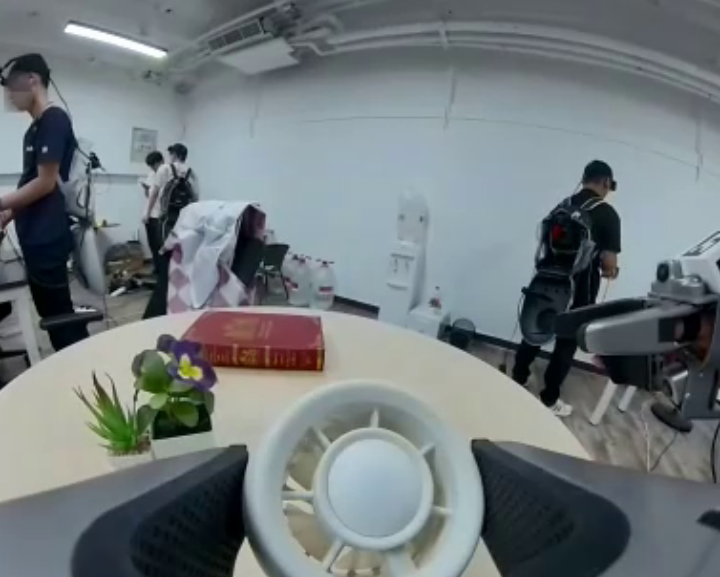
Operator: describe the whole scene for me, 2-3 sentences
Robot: A wrist or gripper camera looks over a round light wood table with a white fan, a red book and small potted plants on it. Behind it is a white-walled room where several people are standing, some wearing backpacks. There's also a water dispenser against the wall, large water bottles on the floor and robotic equipment on the right.
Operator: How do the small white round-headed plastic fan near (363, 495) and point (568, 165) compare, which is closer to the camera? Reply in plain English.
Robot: Should be the small white round-headed plastic fan near (363, 495).
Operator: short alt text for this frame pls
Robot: Gripper at a round table in a busy lab
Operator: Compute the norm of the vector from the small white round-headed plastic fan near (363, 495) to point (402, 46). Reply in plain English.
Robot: 374 centimeters or so.
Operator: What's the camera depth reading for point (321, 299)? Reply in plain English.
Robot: Roughly 319 centimeters from the viewpoint.
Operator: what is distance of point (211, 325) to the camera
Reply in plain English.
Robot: The depth is 56 centimeters.
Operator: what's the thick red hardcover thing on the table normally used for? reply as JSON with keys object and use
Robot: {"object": "book", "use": "reading"}
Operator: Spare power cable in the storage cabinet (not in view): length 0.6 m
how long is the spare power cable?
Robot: The spare power cable is 0.6 m long.
